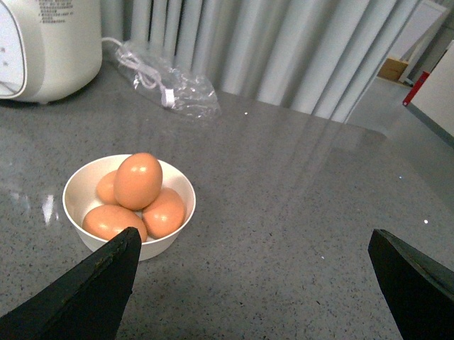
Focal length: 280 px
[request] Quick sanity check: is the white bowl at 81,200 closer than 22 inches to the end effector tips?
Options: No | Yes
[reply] Yes
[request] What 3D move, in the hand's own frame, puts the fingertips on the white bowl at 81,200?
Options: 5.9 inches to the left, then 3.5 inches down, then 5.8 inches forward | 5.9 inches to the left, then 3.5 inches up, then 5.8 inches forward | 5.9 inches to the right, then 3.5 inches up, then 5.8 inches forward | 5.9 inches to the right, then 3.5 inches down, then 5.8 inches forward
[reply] 5.9 inches to the left, then 3.5 inches down, then 5.8 inches forward
